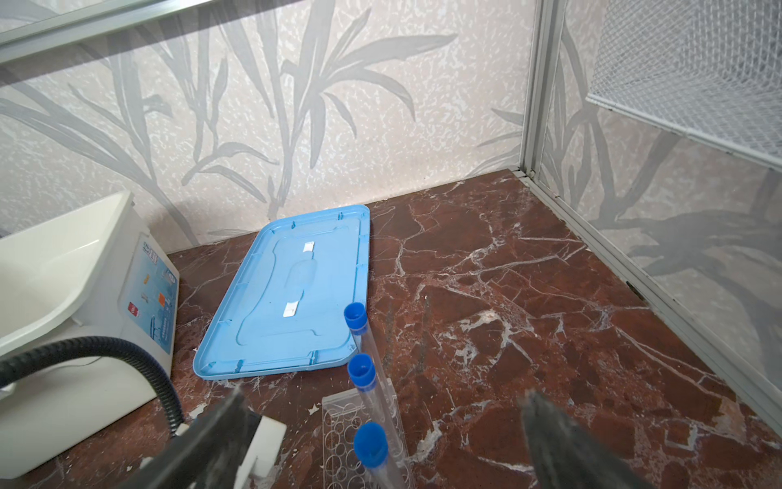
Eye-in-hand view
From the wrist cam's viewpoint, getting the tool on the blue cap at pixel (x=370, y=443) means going down.
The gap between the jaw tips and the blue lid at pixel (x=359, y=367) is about 81 mm.
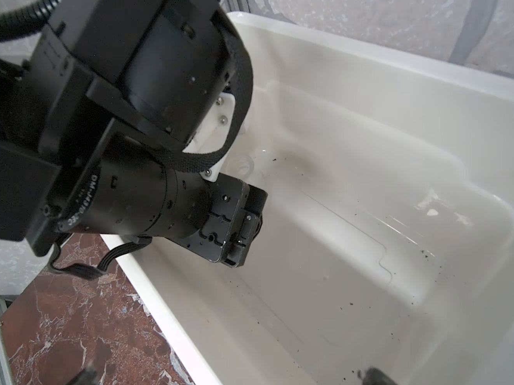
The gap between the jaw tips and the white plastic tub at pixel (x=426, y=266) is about 276 mm.
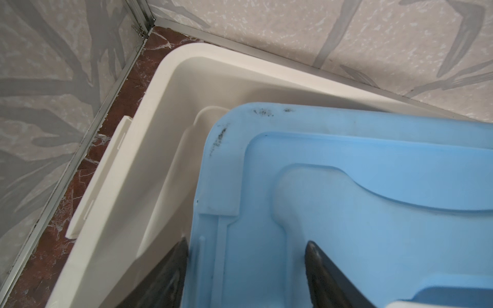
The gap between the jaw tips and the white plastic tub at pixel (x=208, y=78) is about 141 mm.
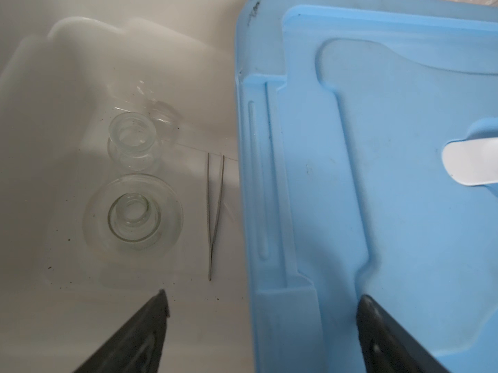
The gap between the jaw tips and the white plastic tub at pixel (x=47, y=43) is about 224 mm.
